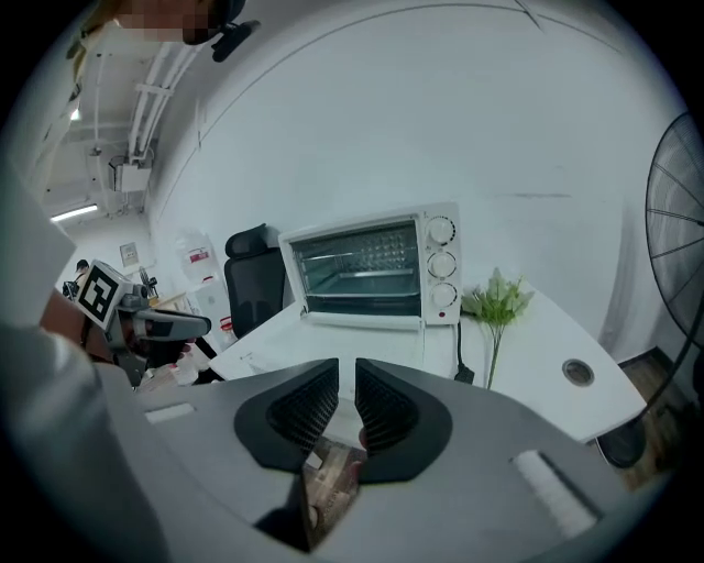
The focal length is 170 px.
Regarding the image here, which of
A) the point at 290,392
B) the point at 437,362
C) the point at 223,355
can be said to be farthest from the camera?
the point at 223,355

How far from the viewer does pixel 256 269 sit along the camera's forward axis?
2.800 ft

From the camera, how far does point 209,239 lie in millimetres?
1200

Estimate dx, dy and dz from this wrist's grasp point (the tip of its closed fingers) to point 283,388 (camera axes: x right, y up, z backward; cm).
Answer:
(-2.4, 0.3, 4.3)

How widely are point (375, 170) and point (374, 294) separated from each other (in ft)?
1.62

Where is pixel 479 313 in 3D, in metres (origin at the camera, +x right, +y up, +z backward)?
(0.298, -0.085, -0.324)

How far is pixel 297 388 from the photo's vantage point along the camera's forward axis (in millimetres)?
66

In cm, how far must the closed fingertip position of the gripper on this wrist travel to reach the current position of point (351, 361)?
23.0

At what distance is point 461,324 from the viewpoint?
336mm

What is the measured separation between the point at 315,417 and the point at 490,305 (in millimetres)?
382

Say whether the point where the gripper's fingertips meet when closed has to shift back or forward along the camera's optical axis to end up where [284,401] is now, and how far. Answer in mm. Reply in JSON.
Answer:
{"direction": "back", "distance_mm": 50}

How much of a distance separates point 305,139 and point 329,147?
0.15 metres

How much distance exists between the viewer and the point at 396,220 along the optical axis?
0.30 m

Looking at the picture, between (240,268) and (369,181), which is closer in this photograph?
(369,181)

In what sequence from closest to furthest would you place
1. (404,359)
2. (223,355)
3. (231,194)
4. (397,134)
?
(404,359), (223,355), (397,134), (231,194)

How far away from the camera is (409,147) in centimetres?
50.4

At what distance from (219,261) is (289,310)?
1139 mm

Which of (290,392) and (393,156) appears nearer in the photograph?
(290,392)

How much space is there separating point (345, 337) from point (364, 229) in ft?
0.84

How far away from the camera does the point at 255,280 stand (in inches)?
33.90

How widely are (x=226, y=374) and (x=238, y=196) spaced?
3.502ft

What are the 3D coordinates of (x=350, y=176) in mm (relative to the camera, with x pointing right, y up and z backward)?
(-3, 418, -623)

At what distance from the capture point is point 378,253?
58.7cm

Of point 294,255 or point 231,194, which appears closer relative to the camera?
point 294,255

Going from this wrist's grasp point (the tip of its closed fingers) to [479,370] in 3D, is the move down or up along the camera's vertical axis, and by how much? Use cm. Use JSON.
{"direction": "down", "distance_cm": 10.1}

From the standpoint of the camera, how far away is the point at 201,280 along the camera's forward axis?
3.820ft

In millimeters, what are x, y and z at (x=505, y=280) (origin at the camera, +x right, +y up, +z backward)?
(324, -8, -272)
